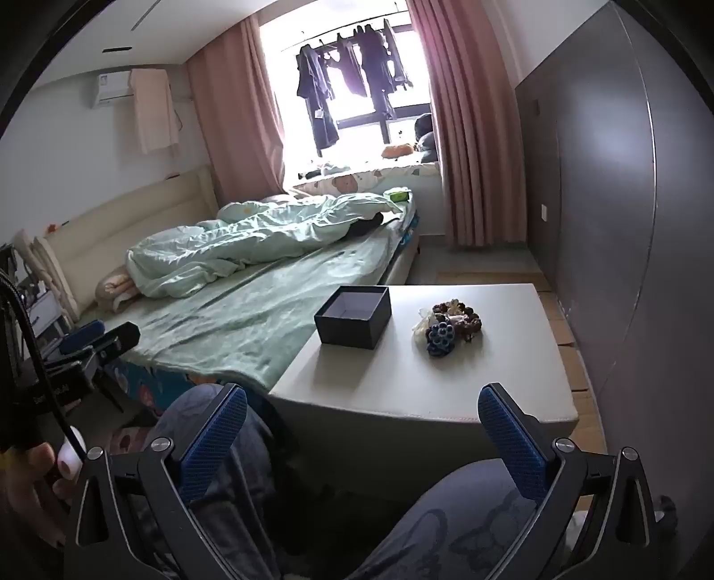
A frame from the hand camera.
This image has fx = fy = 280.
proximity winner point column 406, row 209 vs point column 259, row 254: Point column 259, row 254
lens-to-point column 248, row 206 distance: 62.2 inches
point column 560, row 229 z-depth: 40.1 inches
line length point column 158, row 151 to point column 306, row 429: 106.7 inches
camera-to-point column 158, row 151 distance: 66.5 inches
